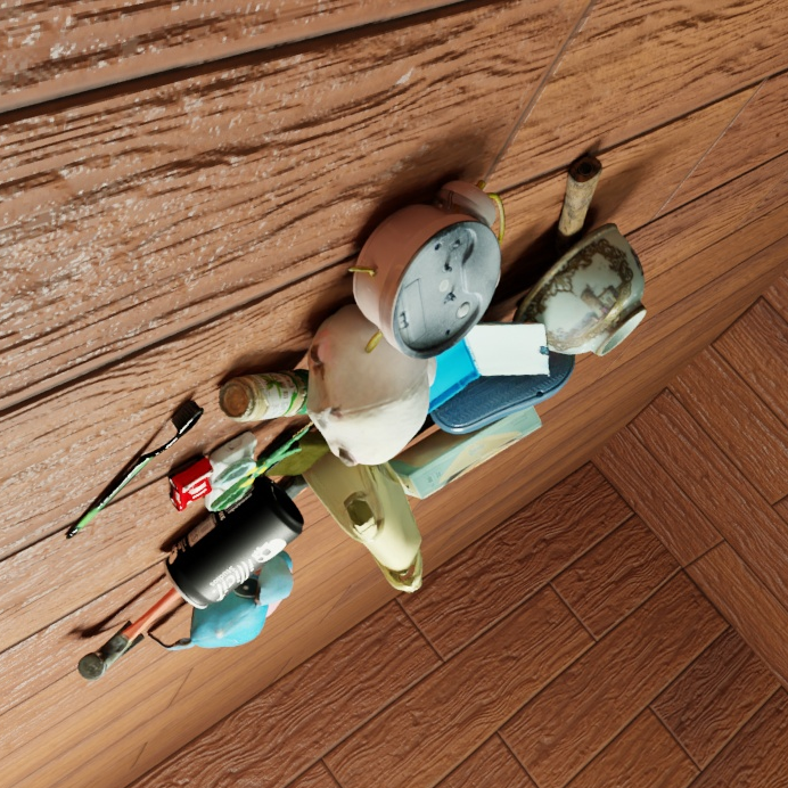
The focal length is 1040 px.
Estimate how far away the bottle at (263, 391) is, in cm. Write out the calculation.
Edges: (218, 401), (307, 390)
Actual span across the line of sight ≈ 7.7 cm
Span in pixels = sqrt((307 - 218)^2 + (401 - 390)^2) = 90 px
Distance from the camera = focal length * actual span / span in pixels = 1040 * 7.7 / 90 = 89.0 cm
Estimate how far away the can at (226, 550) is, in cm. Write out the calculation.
Edges: (180, 593), (290, 497)
Actual span across the line of sight ≈ 16.0 cm
Span in pixels = sqrt((290 - 180)^2 + (593 - 497)^2) = 146 px
Distance from the camera = focal length * actual span / span in pixels = 1040 * 16.0 / 146 = 114.0 cm
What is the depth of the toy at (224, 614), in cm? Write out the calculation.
Edges: (161, 646), (292, 560)
Actual span across the line of sight ≈ 21.5 cm
Span in pixels = sqrt((292 - 161)^2 + (646 - 560)^2) = 157 px
Distance from the camera = focal length * actual span / span in pixels = 1040 * 21.5 / 157 = 142.4 cm
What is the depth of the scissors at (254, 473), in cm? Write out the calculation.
Edges: (210, 509), (310, 427)
Actual span across the line of sight ≈ 12.5 cm
Span in pixels = sqrt((310 - 210)^2 + (509 - 427)^2) = 129 px
Distance from the camera = focal length * actual span / span in pixels = 1040 * 12.5 / 129 = 100.8 cm
